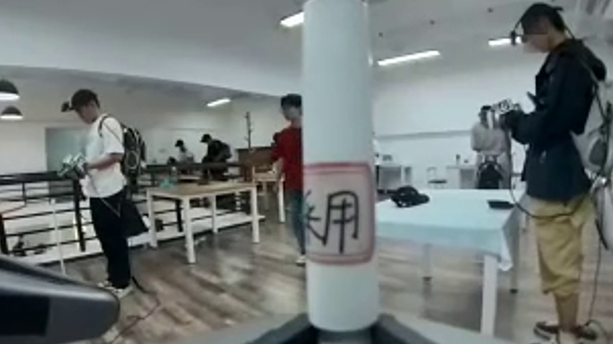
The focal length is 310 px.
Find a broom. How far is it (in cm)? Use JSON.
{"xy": [337, 125], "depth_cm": 9.8}
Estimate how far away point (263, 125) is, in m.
6.19
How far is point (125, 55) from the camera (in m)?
3.06
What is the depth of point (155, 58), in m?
3.37
